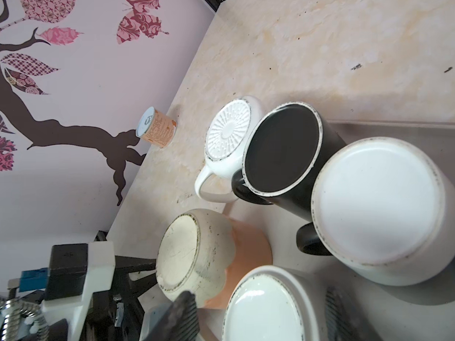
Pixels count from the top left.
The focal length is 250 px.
- how far forward along the gripper's pointing direction is the speckled cream mug seen at column 212, row 247 relative to the finger tips
- 10.5 cm
- how far forward along the gripper's pointing direction is the handle seen at column 202, row 195 relative to the finger tips
- 18.8 cm
- how far forward along the gripper's pointing direction is the white mug seen at column 231, row 127 relative to the finger tips
- 20.0 cm
- how far forward along the gripper's pointing direction is the black mug seen at column 295, row 141 relative to the finger tips
- 11.5 cm
- Lining up with the black mug seen at column 295, row 141 — what's the left/right and up/down move for the gripper?
- 3.0 cm right; 1.4 cm up
- how much to nudge the hand left or right for the white mug seen at column 231, row 127
- 2.7 cm left
- Can you confirm the handle seen at column 202, row 195 lies to the right of the end effector? True or false?
- false
- On which side, left or right, of the fingers is the speckled cream mug seen at column 212, row 247?
- left
